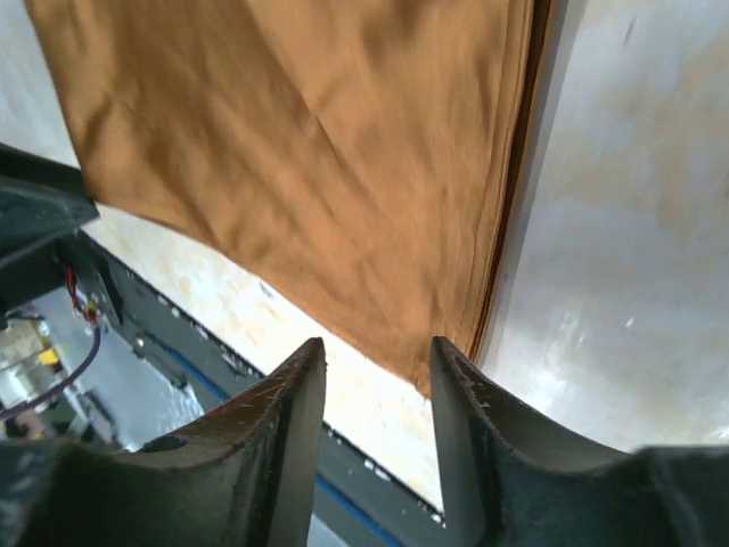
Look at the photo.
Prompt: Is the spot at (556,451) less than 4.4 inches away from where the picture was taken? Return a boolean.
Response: true

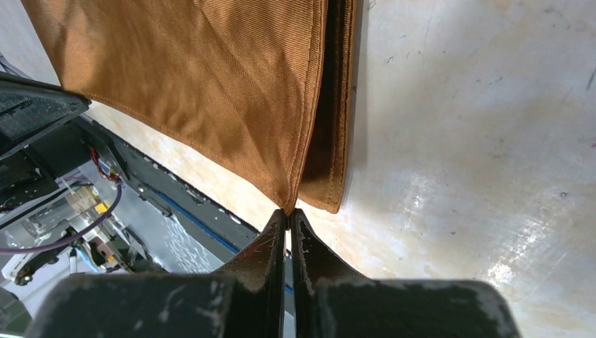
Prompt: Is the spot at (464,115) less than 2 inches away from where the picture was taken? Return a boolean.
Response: false

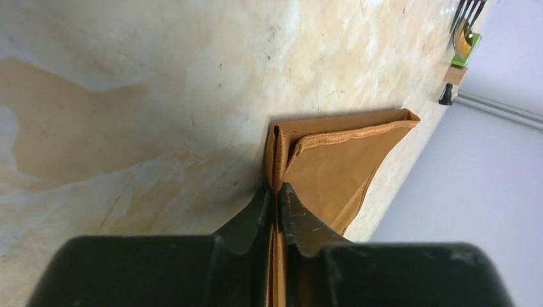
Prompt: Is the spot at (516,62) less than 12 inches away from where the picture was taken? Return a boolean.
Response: false

